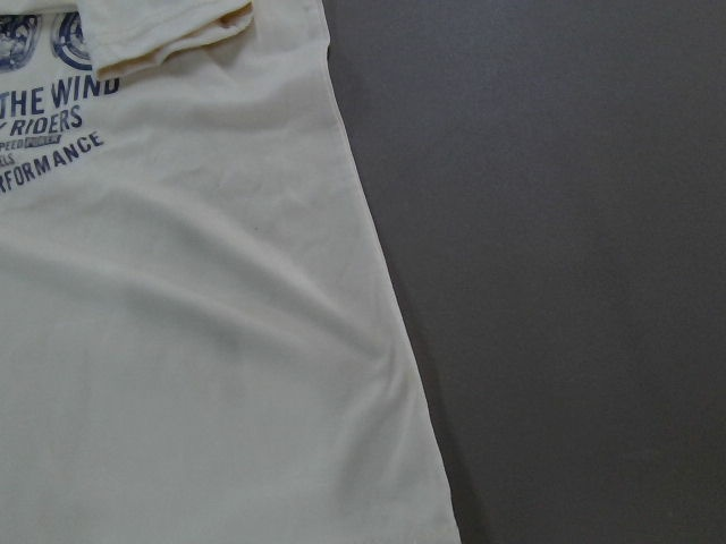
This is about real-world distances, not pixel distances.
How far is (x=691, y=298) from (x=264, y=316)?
7.39 inches

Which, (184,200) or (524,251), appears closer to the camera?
(524,251)

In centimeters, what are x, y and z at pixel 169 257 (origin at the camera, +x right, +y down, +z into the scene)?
(-9.5, -0.6, 25.7)

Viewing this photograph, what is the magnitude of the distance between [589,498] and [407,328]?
3.97 inches

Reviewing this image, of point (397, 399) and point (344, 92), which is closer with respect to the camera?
point (397, 399)

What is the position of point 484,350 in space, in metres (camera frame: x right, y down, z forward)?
(0.053, 0.035, 0.230)

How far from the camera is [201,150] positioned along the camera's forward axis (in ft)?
0.880

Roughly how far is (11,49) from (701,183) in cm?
36.8

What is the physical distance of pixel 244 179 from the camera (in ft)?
0.859

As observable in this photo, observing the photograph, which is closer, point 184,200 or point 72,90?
point 184,200

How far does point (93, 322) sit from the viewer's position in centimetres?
25.3

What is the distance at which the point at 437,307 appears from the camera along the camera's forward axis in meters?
0.237

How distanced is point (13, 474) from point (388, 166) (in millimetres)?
227

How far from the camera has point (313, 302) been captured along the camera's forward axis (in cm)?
24.4

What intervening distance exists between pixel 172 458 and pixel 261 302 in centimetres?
8.0

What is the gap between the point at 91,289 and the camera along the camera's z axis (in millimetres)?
257

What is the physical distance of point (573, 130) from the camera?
24.6 cm

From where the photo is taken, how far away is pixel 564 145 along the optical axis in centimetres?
24.5

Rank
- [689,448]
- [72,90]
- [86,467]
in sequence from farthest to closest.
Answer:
[72,90]
[86,467]
[689,448]

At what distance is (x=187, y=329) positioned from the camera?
0.813 ft

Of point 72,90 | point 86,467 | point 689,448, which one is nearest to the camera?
point 689,448

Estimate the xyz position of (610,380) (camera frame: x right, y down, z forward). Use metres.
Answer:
(0.104, 0.046, 0.221)
